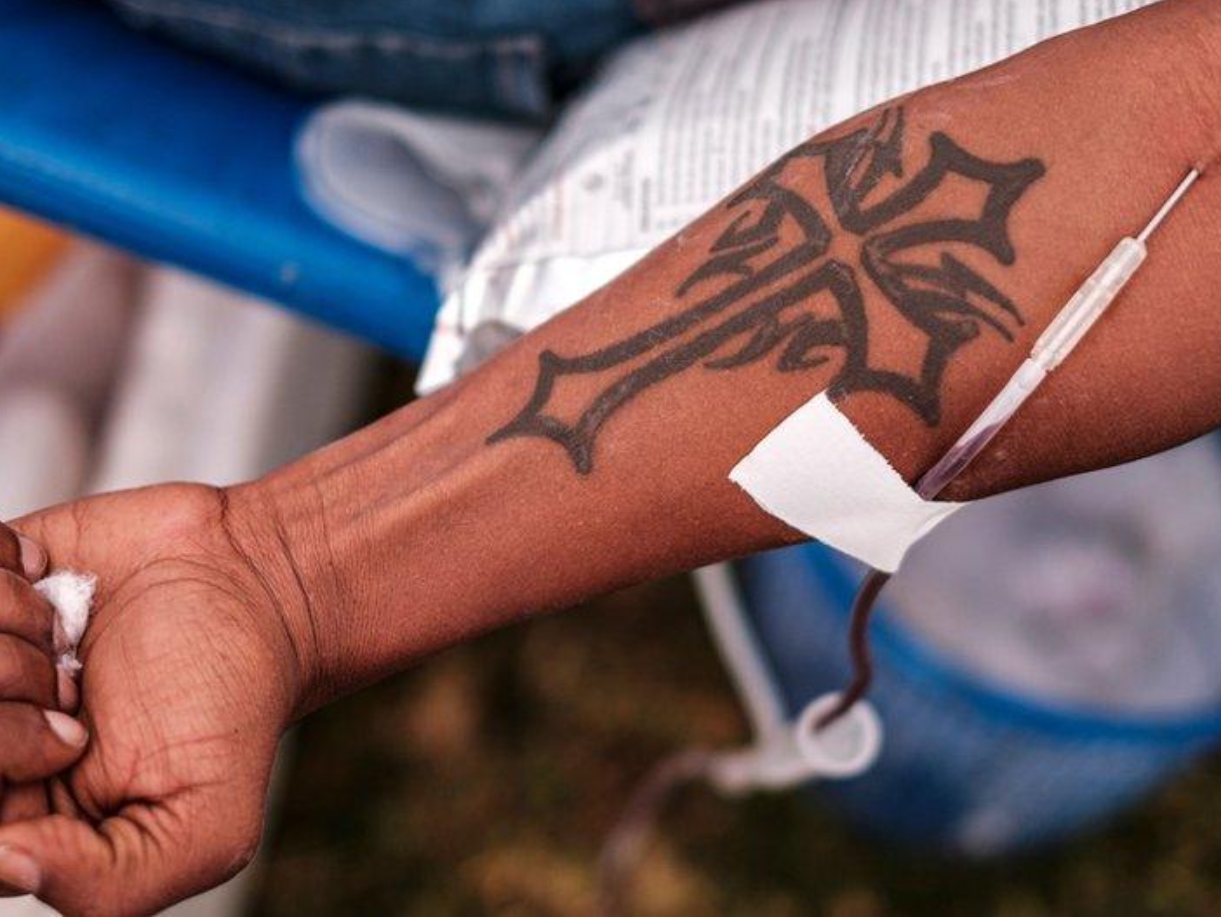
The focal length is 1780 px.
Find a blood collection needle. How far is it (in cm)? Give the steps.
Location: (1053, 348)
Edge pixels: (924, 498), (1195, 167)
Apparent size = sqrt((1195 - 924)^2 + (498 - 167)^2) = 428 px
True size: about 9.5 cm
Distance = focal length * true size / apparent size = 1780 * 9.5 / 428 = 39.5 cm
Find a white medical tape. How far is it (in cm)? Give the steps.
Location: (837, 488)
Edge pixels: (760, 441), (919, 538)
Apparent size = sqrt((919 - 760)^2 + (538 - 441)^2) = 186 px
True size: about 4.2 cm
Distance = focal length * true size / apparent size = 1780 * 4.2 / 186 = 40.2 cm
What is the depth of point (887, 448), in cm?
40.4
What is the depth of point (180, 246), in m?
0.522
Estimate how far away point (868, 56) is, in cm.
45.7
